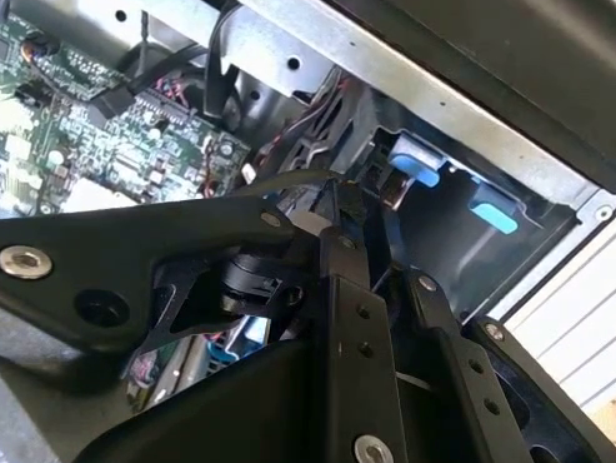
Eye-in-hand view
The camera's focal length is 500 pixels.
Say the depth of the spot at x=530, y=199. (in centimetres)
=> 15.7 cm.
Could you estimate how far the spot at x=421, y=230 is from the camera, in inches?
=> 9.2 in.
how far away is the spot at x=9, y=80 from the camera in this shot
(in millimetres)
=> 285 mm.
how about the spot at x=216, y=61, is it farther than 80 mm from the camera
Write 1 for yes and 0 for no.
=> 1
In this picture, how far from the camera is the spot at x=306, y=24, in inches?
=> 4.8 in.
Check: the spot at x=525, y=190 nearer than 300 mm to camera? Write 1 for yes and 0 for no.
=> 1
